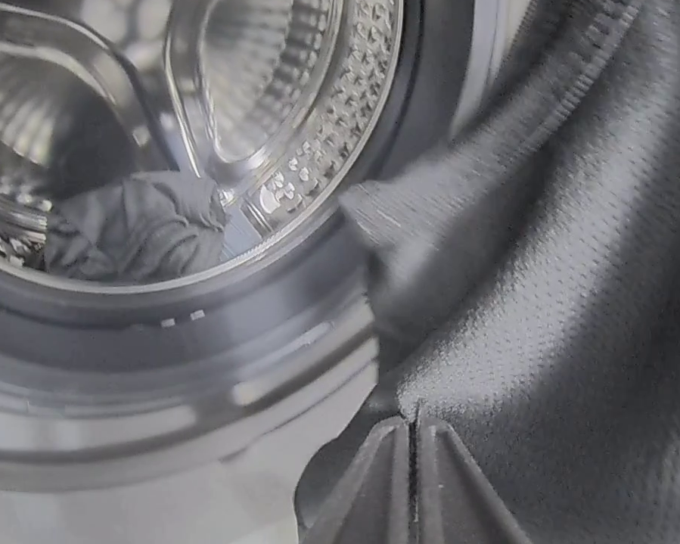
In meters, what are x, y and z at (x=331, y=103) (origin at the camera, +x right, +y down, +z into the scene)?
(-0.014, -0.208, 0.461)

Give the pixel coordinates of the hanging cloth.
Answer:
[677, 205]

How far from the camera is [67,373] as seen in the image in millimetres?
175

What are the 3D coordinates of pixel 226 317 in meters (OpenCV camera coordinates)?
(-0.073, 0.030, 0.253)

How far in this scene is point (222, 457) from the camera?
0.274 m

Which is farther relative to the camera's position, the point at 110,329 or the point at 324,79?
the point at 324,79

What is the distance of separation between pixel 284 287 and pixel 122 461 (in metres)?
0.150

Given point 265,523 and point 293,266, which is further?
point 265,523

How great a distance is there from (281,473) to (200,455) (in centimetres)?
11.4

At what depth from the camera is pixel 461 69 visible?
19.8 centimetres

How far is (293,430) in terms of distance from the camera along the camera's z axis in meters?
0.311

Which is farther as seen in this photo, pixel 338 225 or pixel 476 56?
pixel 338 225

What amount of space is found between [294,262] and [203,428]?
0.126 metres

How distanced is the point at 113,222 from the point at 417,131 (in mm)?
234

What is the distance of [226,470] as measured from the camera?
0.950 feet

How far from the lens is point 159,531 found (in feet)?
0.948

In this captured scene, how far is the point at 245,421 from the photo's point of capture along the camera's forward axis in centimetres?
26.8

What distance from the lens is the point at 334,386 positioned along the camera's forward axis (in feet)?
1.013
